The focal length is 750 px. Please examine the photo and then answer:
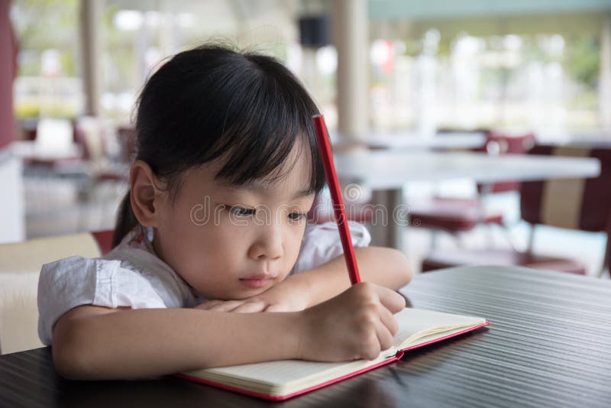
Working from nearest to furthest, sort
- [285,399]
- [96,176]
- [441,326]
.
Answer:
[285,399] < [441,326] < [96,176]

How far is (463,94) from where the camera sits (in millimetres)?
10148

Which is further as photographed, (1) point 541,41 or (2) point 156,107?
(1) point 541,41

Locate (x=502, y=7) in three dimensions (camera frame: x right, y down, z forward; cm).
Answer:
(244, -243, 933)

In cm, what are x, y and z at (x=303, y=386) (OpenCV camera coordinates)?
(0, 14, 59)

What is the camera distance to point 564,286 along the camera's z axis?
1048 millimetres

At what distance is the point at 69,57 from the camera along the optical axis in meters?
11.2

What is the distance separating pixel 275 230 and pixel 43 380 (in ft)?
0.87

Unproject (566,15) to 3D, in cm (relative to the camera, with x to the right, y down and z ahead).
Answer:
(317, -229, 916)

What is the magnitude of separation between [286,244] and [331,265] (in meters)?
0.19

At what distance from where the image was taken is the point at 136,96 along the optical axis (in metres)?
0.94

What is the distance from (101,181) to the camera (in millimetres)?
5988

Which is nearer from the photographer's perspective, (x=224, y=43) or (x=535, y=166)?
(x=224, y=43)

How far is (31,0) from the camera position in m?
10.5

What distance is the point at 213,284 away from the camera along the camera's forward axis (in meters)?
0.81

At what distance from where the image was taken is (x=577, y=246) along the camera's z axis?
5.28 m

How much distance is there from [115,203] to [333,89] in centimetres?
390

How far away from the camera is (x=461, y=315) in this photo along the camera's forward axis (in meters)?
0.81

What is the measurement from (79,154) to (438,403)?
7.01 metres

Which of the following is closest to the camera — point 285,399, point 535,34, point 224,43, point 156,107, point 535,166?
point 285,399

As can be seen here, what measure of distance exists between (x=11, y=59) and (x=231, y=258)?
11.5 ft

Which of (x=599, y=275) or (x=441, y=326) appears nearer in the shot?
(x=441, y=326)

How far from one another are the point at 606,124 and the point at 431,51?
2.48m
